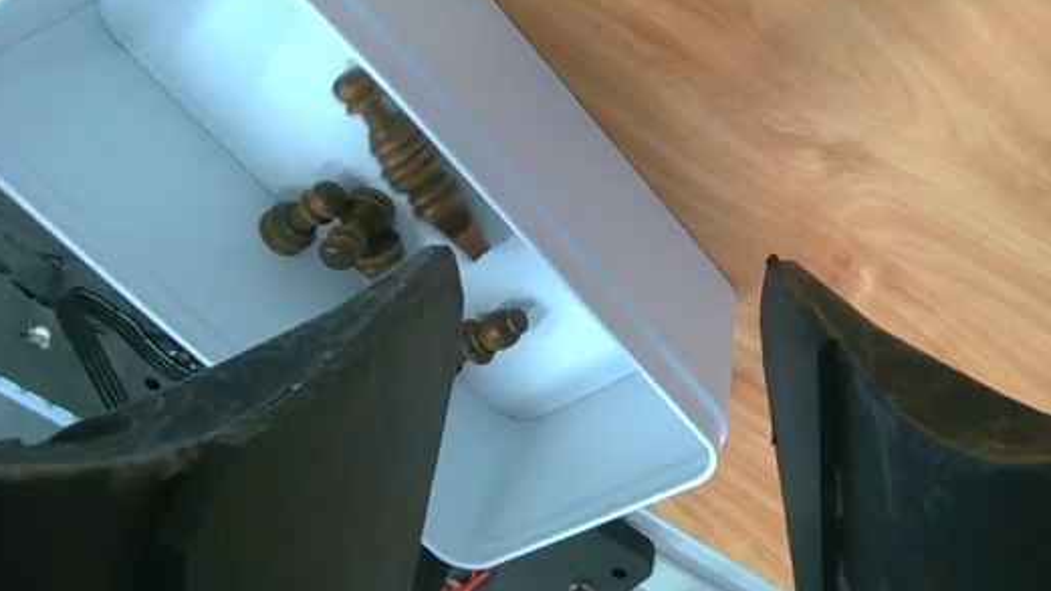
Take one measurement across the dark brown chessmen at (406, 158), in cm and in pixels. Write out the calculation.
Real size ~ 6.1 cm
Endpoints: (353, 69), (462, 251)
Apparent size = sqrt((462 - 353)**2 + (251 - 69)**2) = 212 px
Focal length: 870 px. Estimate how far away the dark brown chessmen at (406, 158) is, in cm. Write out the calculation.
Distance = focal length * real size / apparent size = 870 * 6.1 / 212 = 25.0 cm
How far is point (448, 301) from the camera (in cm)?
14.1
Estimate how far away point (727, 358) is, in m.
0.236
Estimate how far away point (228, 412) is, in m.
0.080
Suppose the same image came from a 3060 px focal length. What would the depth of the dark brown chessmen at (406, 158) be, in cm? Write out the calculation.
Distance = focal length * real size / apparent size = 3060 * 6.1 / 212 = 88.0 cm
